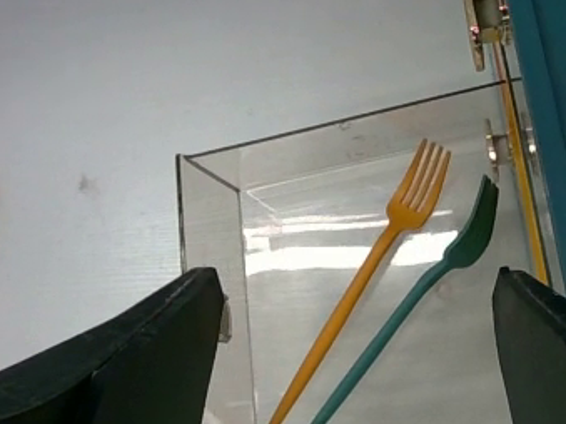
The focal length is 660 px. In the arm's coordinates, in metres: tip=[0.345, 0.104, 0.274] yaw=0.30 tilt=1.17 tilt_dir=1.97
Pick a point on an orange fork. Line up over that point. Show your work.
Orange fork: at (413, 202)
Spot straight below the gripper: (460, 355)
Offset right in the picture: about -0.014 m
Offset up in the picture: about 0.073 m
Picture right, in the arm's axes = (cos(yaw), sin(yaw)) = (cos(0.30), sin(0.30)) = (0.955, 0.296)
Picture up, in the arm's axes = (-sin(yaw), cos(yaw)) = (-0.296, 0.955)
Move = offset right * picture right + offset up * picture up = -0.014 * (0.955, 0.296) + 0.073 * (-0.296, 0.955) = (-0.035, 0.066) m
New position = tip + move = (0.345, 0.104) + (-0.035, 0.066) = (0.310, 0.170) m
Distance to move = sqrt((-0.035)^2 + 0.066^2) = 0.075 m
Lined up before moving (within 0.02 m)? 0.075 >= 0.02, so no
